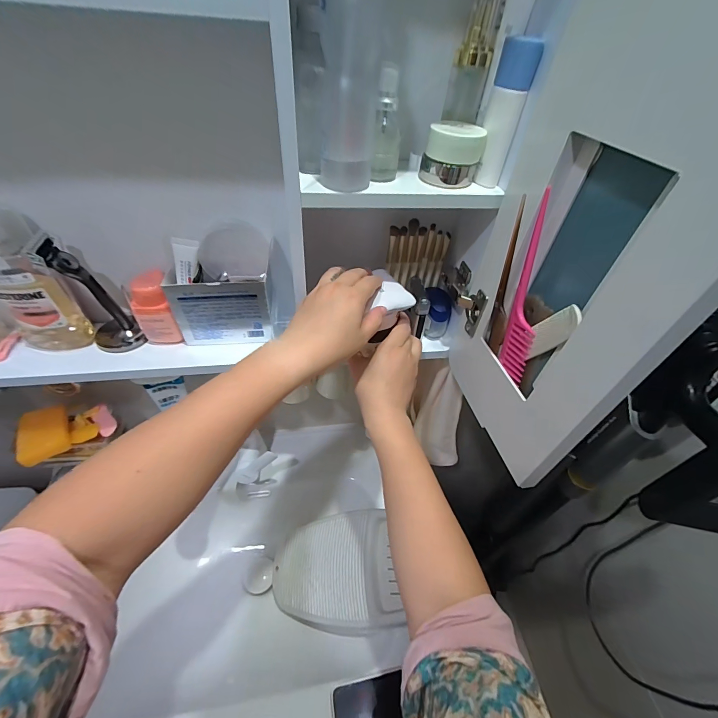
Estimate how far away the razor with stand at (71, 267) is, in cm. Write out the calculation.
Opposite edges: (31, 241), (134, 349)
True size ≈ 18.8 cm
Size in pixels = √((134 − 31)² + (349 − 241)²) = 149 px
Focal length ≈ 340 px
Distance = focal length × true size ÷ size in pixels = 340 × 18.8 ÷ 149 = 42.9 cm
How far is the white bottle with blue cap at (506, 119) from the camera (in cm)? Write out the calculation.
Opposite edges: (527, 36), (477, 185)
True size ≈ 14.7 cm
Size in pixels = √((527 − 477)² + (185 − 36)²) = 157 px
Distance = focal length × true size ÷ size in pixels = 340 × 14.7 ÷ 157 = 31.8 cm
